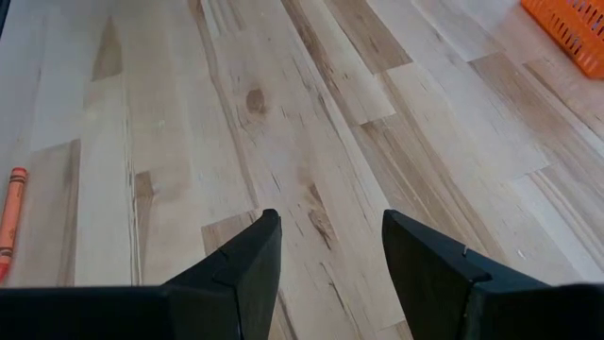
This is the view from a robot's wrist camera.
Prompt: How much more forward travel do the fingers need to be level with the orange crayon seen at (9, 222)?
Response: 0.098 meters.

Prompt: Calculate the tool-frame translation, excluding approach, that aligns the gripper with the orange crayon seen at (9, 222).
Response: Left: 0.230 meters, then down: 0.059 meters.

